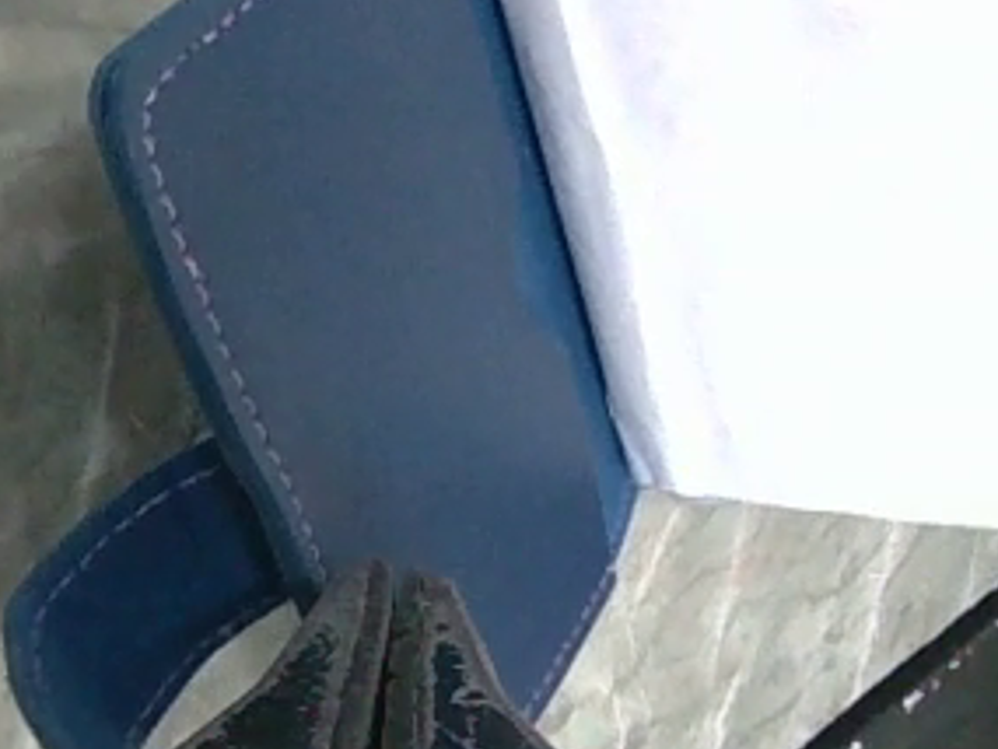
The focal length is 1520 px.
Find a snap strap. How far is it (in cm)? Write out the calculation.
Position in the image: (120, 621)
Opposite edges: (59, 542), (198, 670)
Apparent size = sqrt((198 - 59)**2 + (670 - 542)**2) = 189 px
True size ~ 1.9 cm
Distance = focal length * true size / apparent size = 1520 * 1.9 / 189 = 15.3 cm
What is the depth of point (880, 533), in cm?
29.1
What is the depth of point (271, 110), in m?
0.144
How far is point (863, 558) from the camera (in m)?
0.289
